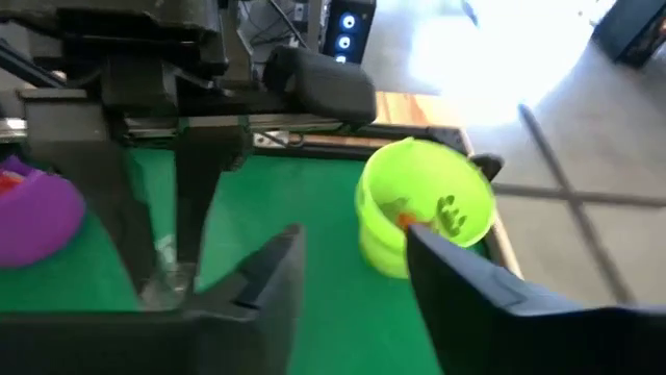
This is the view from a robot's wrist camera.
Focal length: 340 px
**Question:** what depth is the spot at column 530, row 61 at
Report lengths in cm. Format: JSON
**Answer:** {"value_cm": 260.2}

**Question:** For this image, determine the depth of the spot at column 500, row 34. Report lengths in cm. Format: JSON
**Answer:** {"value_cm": 282.9}

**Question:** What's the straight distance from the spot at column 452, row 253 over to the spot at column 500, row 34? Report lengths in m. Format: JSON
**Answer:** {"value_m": 3.335}

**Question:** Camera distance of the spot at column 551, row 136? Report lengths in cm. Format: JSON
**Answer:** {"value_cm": 202.2}

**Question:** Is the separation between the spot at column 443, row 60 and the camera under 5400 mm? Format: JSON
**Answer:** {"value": true}

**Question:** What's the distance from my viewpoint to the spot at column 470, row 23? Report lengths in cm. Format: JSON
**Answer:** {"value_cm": 291.8}

